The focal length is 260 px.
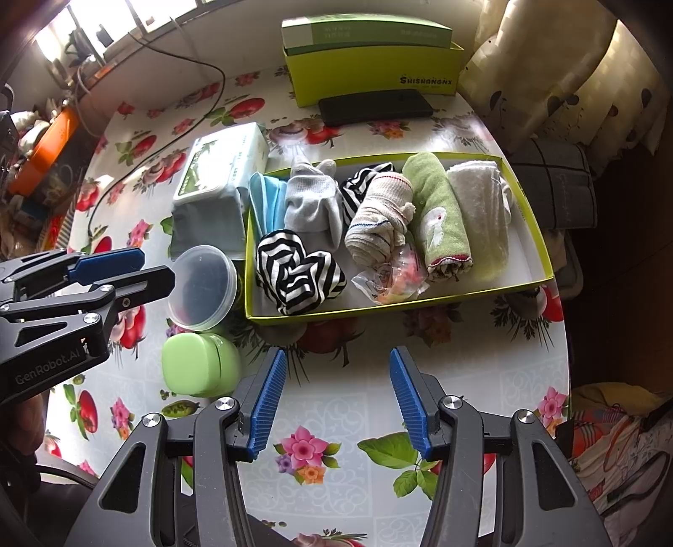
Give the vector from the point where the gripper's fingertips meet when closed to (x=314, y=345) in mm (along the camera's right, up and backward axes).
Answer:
(-20, -15, -93)

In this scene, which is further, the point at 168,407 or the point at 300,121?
the point at 300,121

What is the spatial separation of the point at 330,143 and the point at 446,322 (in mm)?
256

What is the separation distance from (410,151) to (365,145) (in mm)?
57

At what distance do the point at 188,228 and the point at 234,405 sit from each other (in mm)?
211

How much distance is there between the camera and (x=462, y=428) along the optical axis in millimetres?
64

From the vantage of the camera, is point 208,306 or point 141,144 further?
point 141,144

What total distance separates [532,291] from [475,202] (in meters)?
0.121

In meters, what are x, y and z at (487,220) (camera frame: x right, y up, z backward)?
(0.127, 0.055, -0.185)

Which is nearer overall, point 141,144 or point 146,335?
point 146,335

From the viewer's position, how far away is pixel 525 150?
1.404 ft

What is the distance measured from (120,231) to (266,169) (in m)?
0.266

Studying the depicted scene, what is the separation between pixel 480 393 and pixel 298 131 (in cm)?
38.3

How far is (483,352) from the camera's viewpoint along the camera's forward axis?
203 mm

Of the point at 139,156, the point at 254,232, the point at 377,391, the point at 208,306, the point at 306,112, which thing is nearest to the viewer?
the point at 208,306

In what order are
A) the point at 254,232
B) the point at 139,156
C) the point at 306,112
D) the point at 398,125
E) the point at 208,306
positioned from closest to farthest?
the point at 208,306 → the point at 254,232 → the point at 398,125 → the point at 306,112 → the point at 139,156

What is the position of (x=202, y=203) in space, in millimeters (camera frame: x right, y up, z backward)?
(-125, 78, -212)

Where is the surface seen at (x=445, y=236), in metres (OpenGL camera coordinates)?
(0.082, 0.038, -0.181)

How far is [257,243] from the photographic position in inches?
9.20

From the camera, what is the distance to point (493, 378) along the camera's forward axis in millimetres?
194

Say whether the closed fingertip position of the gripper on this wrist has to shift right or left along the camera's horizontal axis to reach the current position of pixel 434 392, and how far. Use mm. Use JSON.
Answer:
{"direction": "right", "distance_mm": 35}

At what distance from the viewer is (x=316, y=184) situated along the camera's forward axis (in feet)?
0.706

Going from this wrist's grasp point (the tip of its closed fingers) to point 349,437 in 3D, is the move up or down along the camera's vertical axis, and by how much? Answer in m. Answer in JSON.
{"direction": "down", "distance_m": 0.092}

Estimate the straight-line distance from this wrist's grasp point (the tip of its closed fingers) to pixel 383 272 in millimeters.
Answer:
93

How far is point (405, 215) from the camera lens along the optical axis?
20.0 cm

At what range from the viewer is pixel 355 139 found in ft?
0.976

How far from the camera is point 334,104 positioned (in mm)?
317
